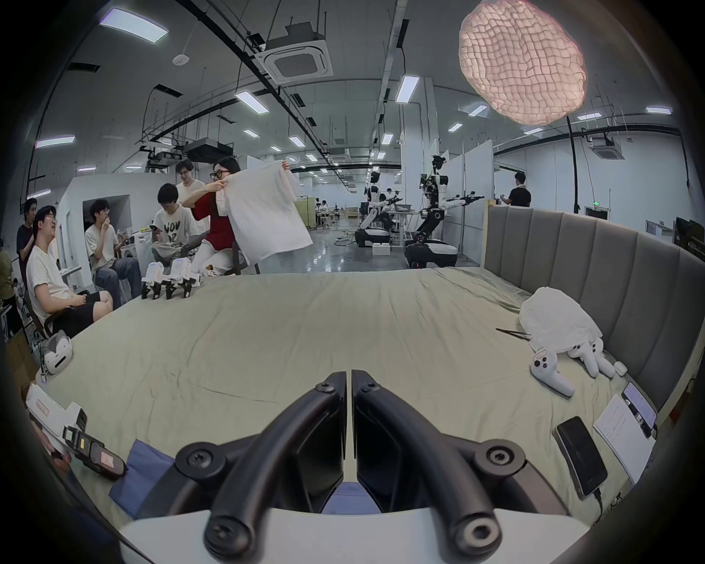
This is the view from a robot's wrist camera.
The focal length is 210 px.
[request] Which has more distance from the camera: the point at 350,164 or the point at 198,426?
[reply] point at 350,164
[request] Depth reading at the point at 341,124, in millimetres? Leave out the unit.
[reply] 6233
[request] Range to the point at 228,315, in millimetres? Leave out the unit.
[reply] 609
[request] What's the range from the camera to the point at 474,213, in millimetres? Leave out the unit.
[reply] 2693
